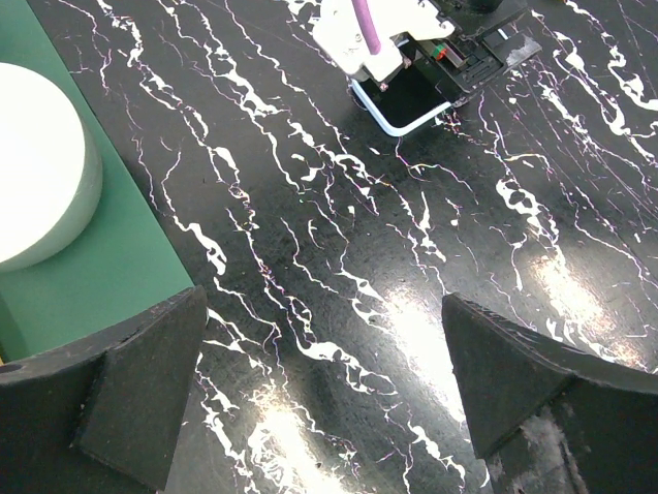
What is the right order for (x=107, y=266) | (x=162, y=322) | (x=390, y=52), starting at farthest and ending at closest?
1. (x=107, y=266)
2. (x=390, y=52)
3. (x=162, y=322)

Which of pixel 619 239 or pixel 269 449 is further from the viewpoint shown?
pixel 619 239

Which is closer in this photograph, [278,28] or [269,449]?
[269,449]

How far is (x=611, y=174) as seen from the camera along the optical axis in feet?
1.20

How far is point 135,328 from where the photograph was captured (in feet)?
0.34

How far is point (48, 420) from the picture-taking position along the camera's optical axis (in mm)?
65

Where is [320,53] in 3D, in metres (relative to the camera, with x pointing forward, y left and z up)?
(0.387, 0.008, 0.186)

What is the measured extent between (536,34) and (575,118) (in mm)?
95

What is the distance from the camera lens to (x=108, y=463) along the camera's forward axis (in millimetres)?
83

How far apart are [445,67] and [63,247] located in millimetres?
305

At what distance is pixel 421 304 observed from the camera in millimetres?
335

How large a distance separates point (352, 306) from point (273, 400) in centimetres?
9.8

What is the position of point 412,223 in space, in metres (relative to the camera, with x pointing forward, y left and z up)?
(0.350, -0.073, 0.020)

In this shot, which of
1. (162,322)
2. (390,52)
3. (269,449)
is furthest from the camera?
(269,449)

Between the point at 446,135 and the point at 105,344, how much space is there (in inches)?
13.56

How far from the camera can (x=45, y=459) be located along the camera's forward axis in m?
0.07

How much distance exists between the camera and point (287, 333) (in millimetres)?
328

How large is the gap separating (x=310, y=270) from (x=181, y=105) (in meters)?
0.20

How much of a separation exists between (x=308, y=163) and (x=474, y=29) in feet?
0.54

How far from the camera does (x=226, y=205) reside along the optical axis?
13.82 inches

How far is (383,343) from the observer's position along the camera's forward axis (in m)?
0.33

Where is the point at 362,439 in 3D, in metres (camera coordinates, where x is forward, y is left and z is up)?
(0.311, -0.026, -0.150)

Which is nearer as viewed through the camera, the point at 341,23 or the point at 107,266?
the point at 341,23
